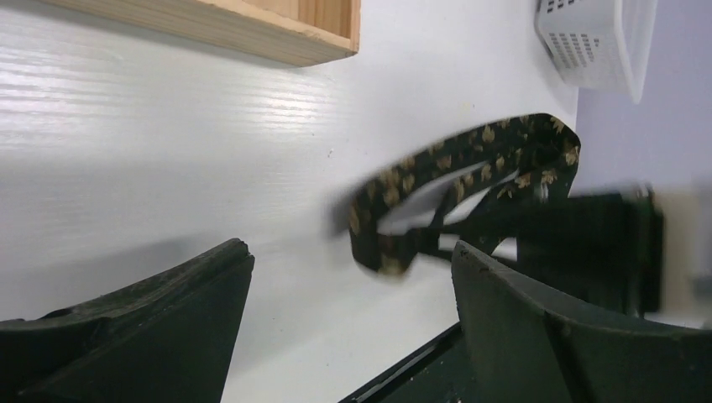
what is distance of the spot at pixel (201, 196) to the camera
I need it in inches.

7.5 in

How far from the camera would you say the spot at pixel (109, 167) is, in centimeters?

15.8 cm

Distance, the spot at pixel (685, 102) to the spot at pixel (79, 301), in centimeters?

85.3 cm

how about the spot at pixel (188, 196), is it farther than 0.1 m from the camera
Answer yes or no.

yes

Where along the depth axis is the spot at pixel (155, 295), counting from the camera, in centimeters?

8.7 cm

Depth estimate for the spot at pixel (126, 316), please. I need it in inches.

2.9 in

